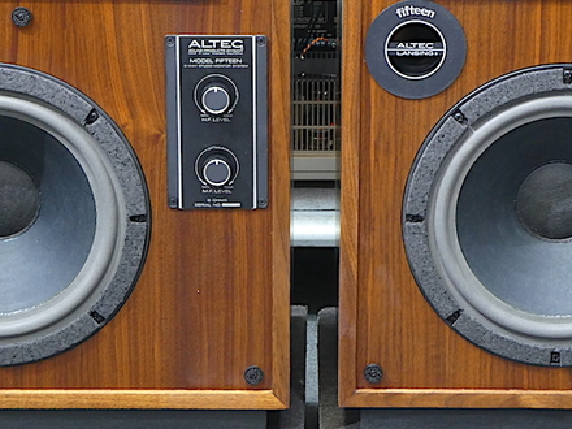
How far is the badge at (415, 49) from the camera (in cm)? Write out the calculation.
Edge pixels: (364, 49), (467, 49)
True size ≈ 12.9 cm
Apparent size = 467 - 364 = 103 px
Focal length ≈ 2050 px
Depth = focal length × true size / apparent size = 2050 × 12.9 / 103 = 256.7 cm
